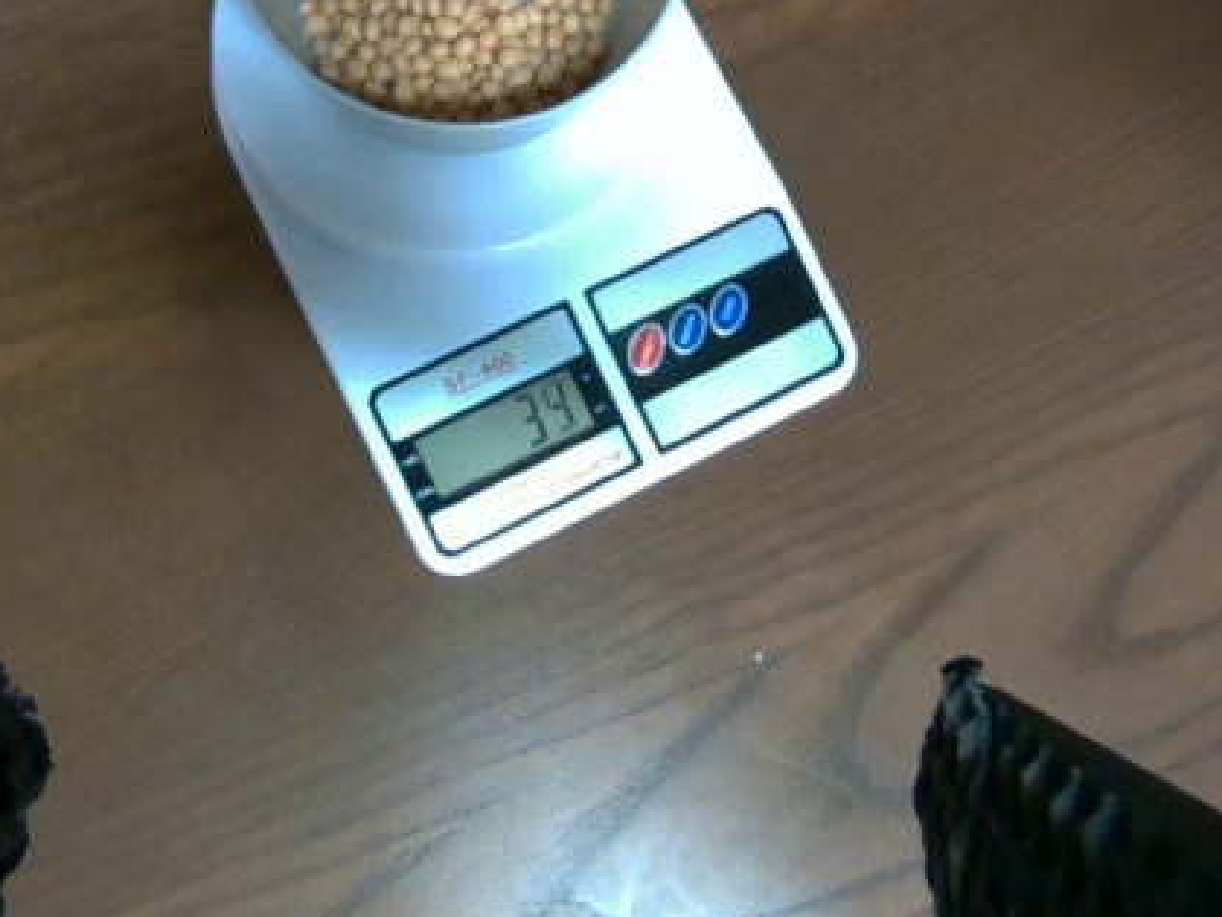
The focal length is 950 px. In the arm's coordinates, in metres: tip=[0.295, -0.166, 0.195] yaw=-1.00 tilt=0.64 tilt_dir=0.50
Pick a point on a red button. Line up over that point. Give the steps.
Red button: pixel (650, 342)
Where the gripper would land: (450, 628)
Gap right in the image ~ 0.061 m
Gap up in the image ~ 0.087 m
Image right, in the arm's axes = (cos(yaw), sin(yaw)) = (cos(-1.00), sin(-1.00)) = (0.540, -0.841)
Image up, in the arm's axes = (-sin(yaw), cos(yaw)) = (0.841, 0.540)
Move = gap right * image right + gap up * image up = 0.061 * (0.540, -0.841) + 0.087 * (0.841, 0.540) = (0.106, -0.004) m
Goal = tip + move = (0.295, -0.166) + (0.106, -0.004) = (0.401, -0.170) m
Distance to move = sqrt(0.106**2 + (-0.004)**2) = 0.106 m
Lined up before the move (within 0.02 m)? 0.106 >= 0.02, so no
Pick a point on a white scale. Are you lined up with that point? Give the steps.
White scale: pixel (568, 298)
Where the gripper would land: (450, 628)
Gap right in the image ~ 0.035 m
Gap up in the image ~ 0.100 m
Image right, in the arm's axes = (cos(yaw), sin(yaw)) = (cos(-1.00), sin(-1.00)) = (0.540, -0.841)
Image up, in the arm's axes = (-sin(yaw), cos(yaw)) = (0.841, 0.540)
Move = gap right * image right + gap up * image up = 0.035 * (0.540, -0.841) + 0.100 * (0.841, 0.540) = (0.103, 0.025) m
Goal = tip + move = (0.295, -0.166) + (0.103, 0.025) = (0.398, -0.141) m
Distance to move = sqrt(0.103**2 + 0.025**2) = 0.106 m
Lined up (within 0.02 m)? 0.106 >= 0.02, so no
